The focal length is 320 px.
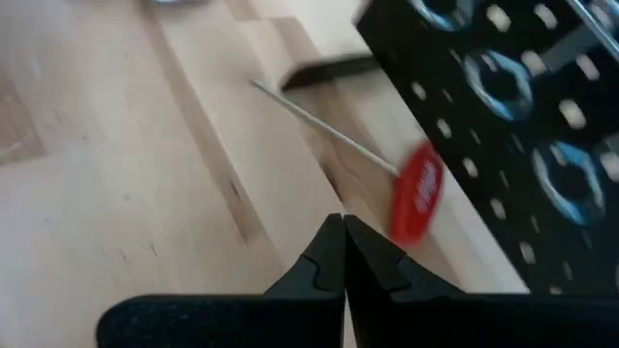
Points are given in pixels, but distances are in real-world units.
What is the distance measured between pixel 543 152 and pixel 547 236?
39mm

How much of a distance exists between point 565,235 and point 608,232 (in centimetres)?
1.4

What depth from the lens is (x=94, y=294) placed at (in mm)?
111

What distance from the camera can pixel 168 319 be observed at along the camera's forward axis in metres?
0.035

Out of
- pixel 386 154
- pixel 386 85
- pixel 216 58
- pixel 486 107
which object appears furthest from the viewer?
pixel 386 85

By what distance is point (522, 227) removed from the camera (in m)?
0.144

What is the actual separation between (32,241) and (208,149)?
0.072m

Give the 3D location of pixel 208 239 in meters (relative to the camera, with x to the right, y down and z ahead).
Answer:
(-0.042, 0.027, 0.133)

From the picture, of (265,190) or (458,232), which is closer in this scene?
(265,190)

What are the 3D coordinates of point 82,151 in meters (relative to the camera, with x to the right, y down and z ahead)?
(-0.091, -0.009, 0.128)

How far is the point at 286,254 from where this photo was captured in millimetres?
144

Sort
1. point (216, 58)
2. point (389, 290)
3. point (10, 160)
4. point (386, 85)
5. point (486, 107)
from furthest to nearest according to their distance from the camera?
point (386, 85) → point (216, 58) → point (486, 107) → point (10, 160) → point (389, 290)

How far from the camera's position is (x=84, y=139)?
0.130m

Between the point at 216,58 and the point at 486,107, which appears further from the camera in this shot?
the point at 216,58

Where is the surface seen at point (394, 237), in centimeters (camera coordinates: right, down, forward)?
(4.6, 3.4, 16.9)

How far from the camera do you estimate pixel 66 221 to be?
117mm

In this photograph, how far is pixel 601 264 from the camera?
4.97 inches

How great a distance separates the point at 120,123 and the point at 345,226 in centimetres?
11.0

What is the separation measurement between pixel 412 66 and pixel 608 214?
108mm

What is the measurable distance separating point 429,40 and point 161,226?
149mm

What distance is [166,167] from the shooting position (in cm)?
13.8

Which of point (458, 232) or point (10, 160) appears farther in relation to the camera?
point (458, 232)

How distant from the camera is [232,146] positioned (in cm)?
15.5
